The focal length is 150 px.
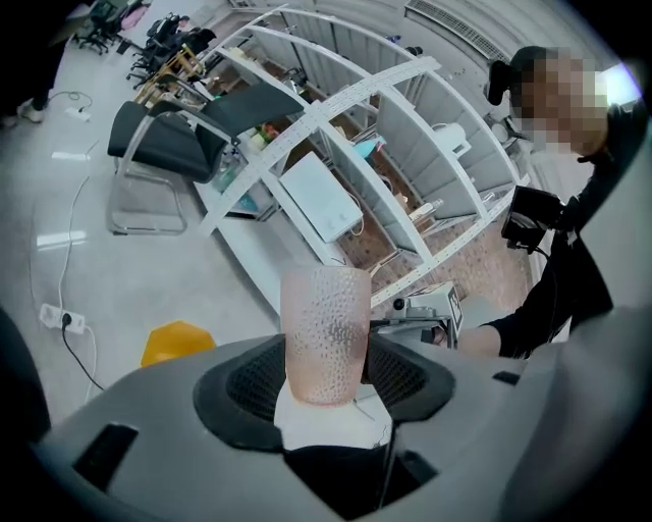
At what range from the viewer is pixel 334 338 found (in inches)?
3.42

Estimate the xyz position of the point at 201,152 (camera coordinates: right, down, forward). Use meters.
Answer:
(-0.657, -0.572, 0.574)

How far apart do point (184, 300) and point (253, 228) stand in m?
0.742

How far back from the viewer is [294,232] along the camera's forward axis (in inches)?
58.96

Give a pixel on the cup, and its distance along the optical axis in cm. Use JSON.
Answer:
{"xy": [327, 327], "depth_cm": 8.7}

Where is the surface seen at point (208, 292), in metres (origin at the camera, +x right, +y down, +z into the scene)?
(-0.657, 0.174, 0.728)

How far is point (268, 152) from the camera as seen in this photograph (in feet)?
2.466

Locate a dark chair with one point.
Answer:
[164,142]

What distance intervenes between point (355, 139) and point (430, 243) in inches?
48.00

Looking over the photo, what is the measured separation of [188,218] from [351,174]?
1224 mm

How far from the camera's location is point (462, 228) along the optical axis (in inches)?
49.32

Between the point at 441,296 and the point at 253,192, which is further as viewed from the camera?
the point at 253,192

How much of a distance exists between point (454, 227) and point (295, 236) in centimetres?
161.6

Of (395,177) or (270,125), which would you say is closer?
(270,125)

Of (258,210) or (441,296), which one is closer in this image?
(441,296)

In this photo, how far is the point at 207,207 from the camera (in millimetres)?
876

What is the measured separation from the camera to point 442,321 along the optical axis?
16.8 centimetres

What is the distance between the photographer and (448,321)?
16.4 centimetres

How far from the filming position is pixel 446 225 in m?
0.992
